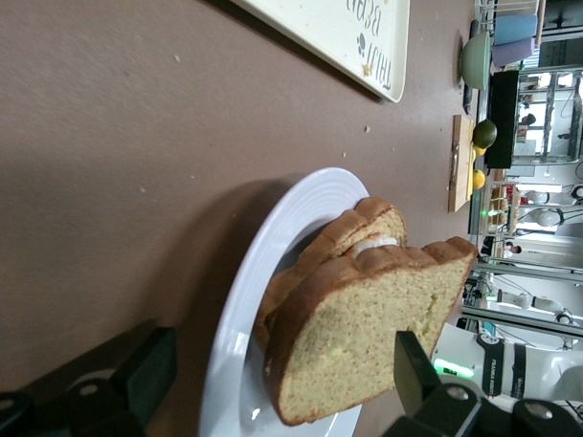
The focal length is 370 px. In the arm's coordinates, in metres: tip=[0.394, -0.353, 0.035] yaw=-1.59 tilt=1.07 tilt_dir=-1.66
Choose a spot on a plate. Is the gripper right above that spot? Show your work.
Plate: at (236, 408)
Going straight down, the gripper lands at: (212, 331)
Gap right in the image ≈ -0.019 m (measured parallel to the ground, though from here the point appears right of the landing spot)
Gap up in the image ≈ -0.020 m
Image right, in the arm's axes = (cos(yaw), sin(yaw)) = (cos(-1.59), sin(-1.59)) = (-0.019, -1.000)
Image up, in the arm's axes = (-sin(yaw), cos(yaw)) = (1.000, -0.019)
Move = gap right × image right + gap up × image up = -0.019 × (-0.019, -1.000) + (-0.020) × (1.000, -0.019) = (-0.020, 0.019) m
Target = tip + move = (0.394, -0.353) + (-0.020, 0.019) = (0.374, -0.334) m
Length of the move = √((-0.020)² + 0.019²) = 0.028 m
Lined up (within 0.02 m)? 0.028 ≥ 0.02, so no
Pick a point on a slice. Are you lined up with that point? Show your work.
Slice: at (328, 362)
Going straight down, the gripper lands at: (212, 331)
Gap right in the image ≈ 0.040 m
Gap up in the image ≈ -0.026 m
Image right, in the arm's axes = (cos(yaw), sin(yaw)) = (cos(-1.59), sin(-1.59)) = (-0.019, -1.000)
Image up, in the arm's axes = (-sin(yaw), cos(yaw)) = (1.000, -0.019)
Move = gap right × image right + gap up × image up = 0.040 × (-0.019, -1.000) + (-0.026) × (1.000, -0.019) = (-0.027, -0.040) m
Target = tip + move = (0.394, -0.353) + (-0.027, -0.040) = (0.367, -0.393) m
Length of the move = √((-0.027)² + (-0.040)²) = 0.048 m
Lined up (within 0.02 m)? 0.048 ≥ 0.02, so no
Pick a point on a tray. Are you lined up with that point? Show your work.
Tray: at (349, 20)
Going straight down, the gripper lands at: (212, 331)
Gap right in the image ≈ 0.169 m
Gap up in the image ≈ 0.194 m
Image right, in the arm's axes = (cos(yaw), sin(yaw)) = (cos(-1.59), sin(-1.59)) = (-0.019, -1.000)
Image up, in the arm's axes = (-sin(yaw), cos(yaw)) = (1.000, -0.019)
Move = gap right × image right + gap up × image up = 0.169 × (-0.019, -1.000) + 0.194 × (1.000, -0.019) = (0.191, -0.173) m
Target = tip + move = (0.394, -0.353) + (0.191, -0.173) = (0.585, -0.526) m
Length of the move = √(0.191² + (-0.173)²) = 0.258 m
Lined up (within 0.02 m)? 0.258 ≥ 0.02, so no
